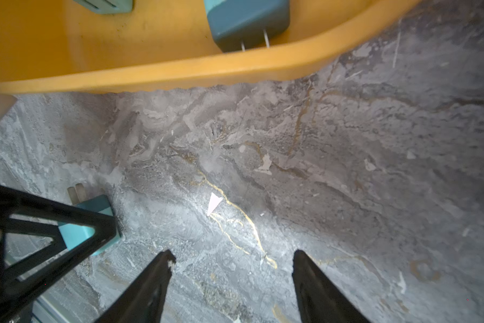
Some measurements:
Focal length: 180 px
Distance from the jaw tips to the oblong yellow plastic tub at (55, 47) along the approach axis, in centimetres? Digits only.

10.6

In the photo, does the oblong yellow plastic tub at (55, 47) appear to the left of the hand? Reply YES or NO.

YES

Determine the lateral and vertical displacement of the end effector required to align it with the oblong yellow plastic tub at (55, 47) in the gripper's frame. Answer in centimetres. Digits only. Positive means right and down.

-14.8, -9.9

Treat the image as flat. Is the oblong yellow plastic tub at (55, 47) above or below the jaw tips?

above

